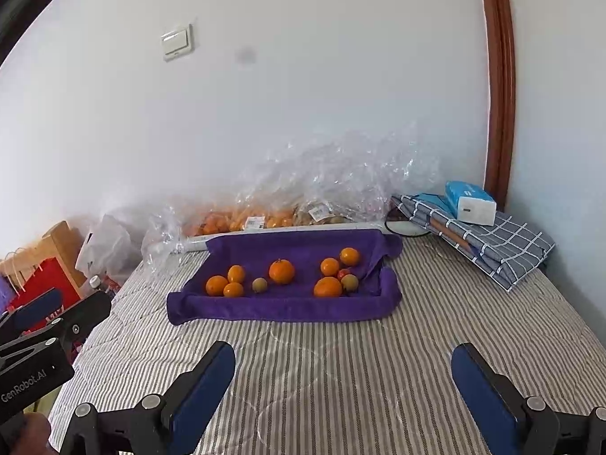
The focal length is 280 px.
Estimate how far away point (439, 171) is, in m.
0.682
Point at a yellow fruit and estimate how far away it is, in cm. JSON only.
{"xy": [215, 284], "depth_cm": 42.6}
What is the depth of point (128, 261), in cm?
62.6
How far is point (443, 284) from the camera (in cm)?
43.6
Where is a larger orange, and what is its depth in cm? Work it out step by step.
Location: (329, 287)
Edge pixels: (314, 286), (342, 286)
Size in the image = 342 - 314 = 28 px
Real size ≈ 4.1 cm
Depth = focal length × real size / size in the image = 280 × 4.1 / 28 = 41.0 cm
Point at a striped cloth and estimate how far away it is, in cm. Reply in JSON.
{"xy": [339, 428], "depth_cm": 25.2}
